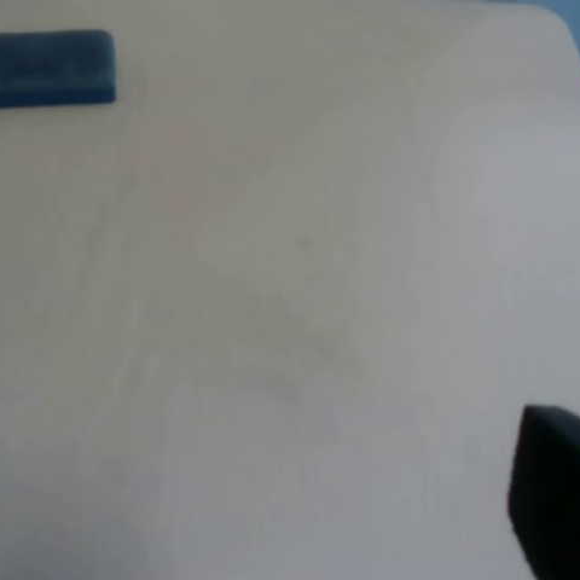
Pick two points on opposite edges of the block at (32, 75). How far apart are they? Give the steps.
True span ≈ 5.2 cm
Edge pixels: (31, 33), (34, 106)
Apparent span = √((34 - 31)² + (106 - 33)²) = 73 px
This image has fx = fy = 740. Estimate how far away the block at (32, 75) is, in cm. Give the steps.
Distance from the camera = focal length × true span / apparent span = 740 × 5.2 / 73 = 52.7 cm
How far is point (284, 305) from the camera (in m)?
0.440
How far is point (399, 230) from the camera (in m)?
0.478
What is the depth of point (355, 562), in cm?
35.8
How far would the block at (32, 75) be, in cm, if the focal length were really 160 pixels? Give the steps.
Distance from the camera = focal length × true span / apparent span = 160 × 5.2 / 73 = 11.4 cm
